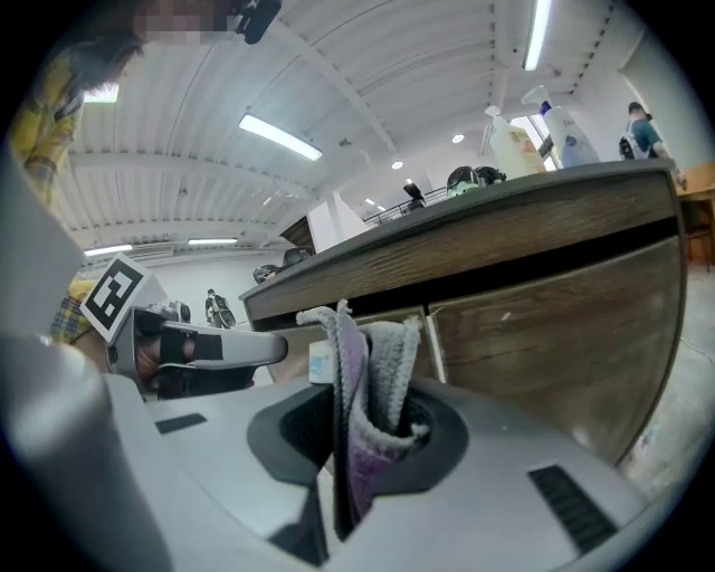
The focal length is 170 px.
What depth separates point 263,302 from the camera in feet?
0.992

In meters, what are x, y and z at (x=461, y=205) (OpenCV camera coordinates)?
(0.086, -0.069, 0.122)

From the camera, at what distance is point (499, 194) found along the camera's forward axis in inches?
4.13

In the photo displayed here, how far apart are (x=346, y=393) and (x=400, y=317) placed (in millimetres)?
122

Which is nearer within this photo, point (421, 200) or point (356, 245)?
point (356, 245)

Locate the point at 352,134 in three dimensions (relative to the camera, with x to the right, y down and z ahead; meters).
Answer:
(-0.120, -2.298, 2.033)

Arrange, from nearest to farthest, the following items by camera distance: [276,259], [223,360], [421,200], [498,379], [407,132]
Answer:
[223,360]
[498,379]
[421,200]
[407,132]
[276,259]

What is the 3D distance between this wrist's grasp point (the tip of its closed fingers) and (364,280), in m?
0.101

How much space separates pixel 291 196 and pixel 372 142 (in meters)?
1.870

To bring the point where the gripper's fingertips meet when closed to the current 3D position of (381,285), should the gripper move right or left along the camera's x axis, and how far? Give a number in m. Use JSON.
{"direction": "right", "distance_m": 0.030}

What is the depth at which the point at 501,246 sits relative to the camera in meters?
0.118

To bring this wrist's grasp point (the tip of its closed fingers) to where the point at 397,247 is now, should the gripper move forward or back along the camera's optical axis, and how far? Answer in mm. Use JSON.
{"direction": "forward", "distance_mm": 57}

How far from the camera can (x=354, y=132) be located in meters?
1.994

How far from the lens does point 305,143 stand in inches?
65.47

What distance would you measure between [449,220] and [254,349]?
204mm

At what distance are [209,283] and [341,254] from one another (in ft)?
17.151

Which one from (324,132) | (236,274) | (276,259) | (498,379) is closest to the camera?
(498,379)

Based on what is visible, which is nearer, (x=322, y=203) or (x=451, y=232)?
(x=451, y=232)

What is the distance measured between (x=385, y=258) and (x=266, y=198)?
12.541ft

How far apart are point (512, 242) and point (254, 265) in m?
5.691

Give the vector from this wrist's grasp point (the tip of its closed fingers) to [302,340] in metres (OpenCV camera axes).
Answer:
(-0.090, 0.036, 0.158)

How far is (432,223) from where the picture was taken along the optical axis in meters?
0.141

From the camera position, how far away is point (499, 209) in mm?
112

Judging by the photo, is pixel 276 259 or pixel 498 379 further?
pixel 276 259

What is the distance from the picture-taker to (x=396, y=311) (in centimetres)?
18.4

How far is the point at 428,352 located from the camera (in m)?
0.171

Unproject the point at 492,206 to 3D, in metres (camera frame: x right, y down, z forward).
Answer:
(0.112, -0.069, 0.114)
